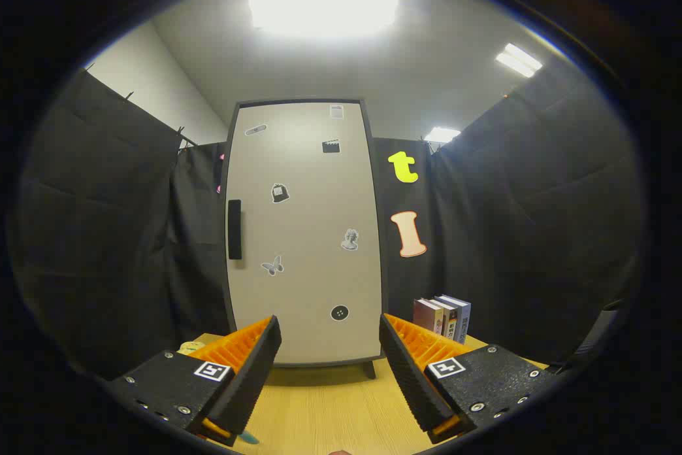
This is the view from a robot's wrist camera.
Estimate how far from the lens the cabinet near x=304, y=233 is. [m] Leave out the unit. 0.460
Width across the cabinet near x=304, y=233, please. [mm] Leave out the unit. 341
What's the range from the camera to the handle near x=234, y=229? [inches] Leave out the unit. 16.9
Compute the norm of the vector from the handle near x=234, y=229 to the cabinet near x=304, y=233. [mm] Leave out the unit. 154
